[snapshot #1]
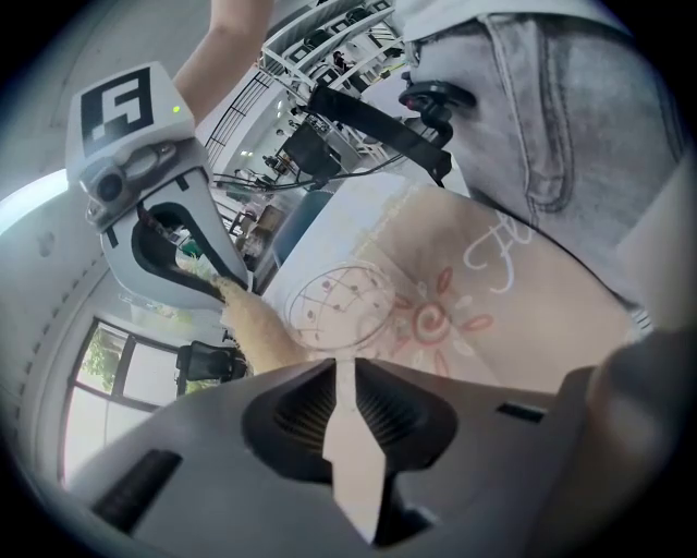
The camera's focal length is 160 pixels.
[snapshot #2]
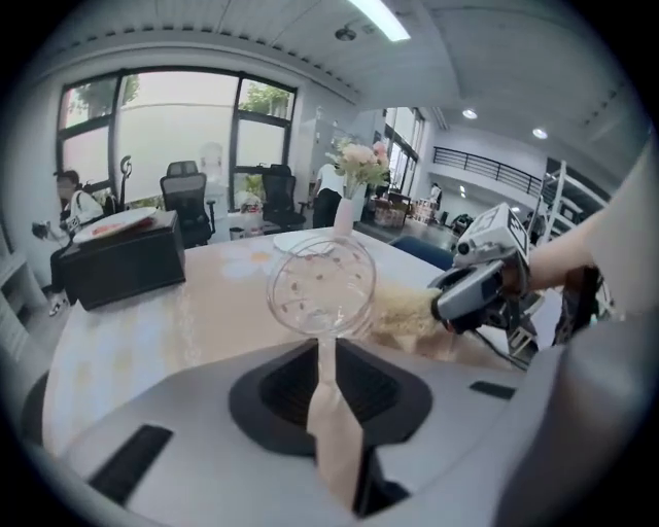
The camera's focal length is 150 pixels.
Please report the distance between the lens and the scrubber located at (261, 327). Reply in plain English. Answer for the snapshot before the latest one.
That's 9.7 centimeters.

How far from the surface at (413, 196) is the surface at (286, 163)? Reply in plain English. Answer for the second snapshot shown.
Roughly 396.2 centimeters in a straight line.

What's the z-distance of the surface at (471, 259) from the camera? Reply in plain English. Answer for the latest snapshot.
About 16.9 centimeters.

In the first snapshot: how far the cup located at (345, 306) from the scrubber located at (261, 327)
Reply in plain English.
Roughly 15.7 centimeters in a straight line.

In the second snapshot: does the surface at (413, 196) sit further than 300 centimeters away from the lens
Yes.

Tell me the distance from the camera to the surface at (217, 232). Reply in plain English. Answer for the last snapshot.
The depth is 168.9 centimeters.

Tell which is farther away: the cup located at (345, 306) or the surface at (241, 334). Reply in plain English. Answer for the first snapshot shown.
Farther: the cup located at (345, 306)

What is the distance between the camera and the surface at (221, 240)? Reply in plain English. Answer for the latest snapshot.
Its depth is about 176.4 centimeters.

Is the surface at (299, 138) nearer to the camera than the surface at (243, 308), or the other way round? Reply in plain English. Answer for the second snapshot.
The surface at (243, 308) is nearer.

